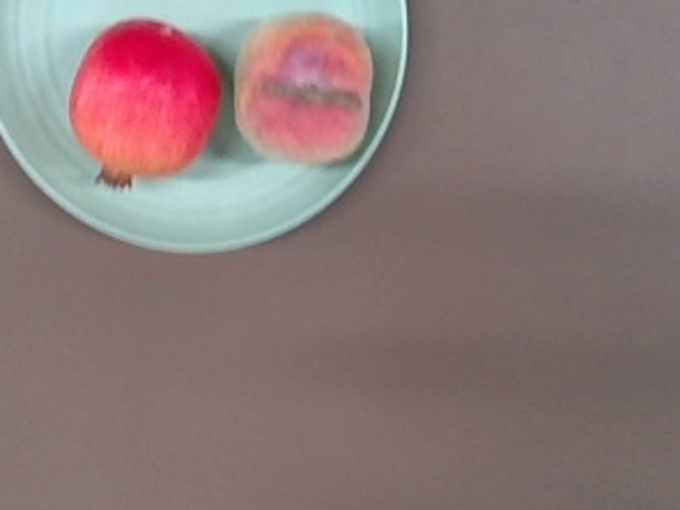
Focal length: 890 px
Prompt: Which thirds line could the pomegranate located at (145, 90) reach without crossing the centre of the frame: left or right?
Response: Left

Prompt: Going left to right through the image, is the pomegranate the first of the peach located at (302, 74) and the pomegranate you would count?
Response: Yes

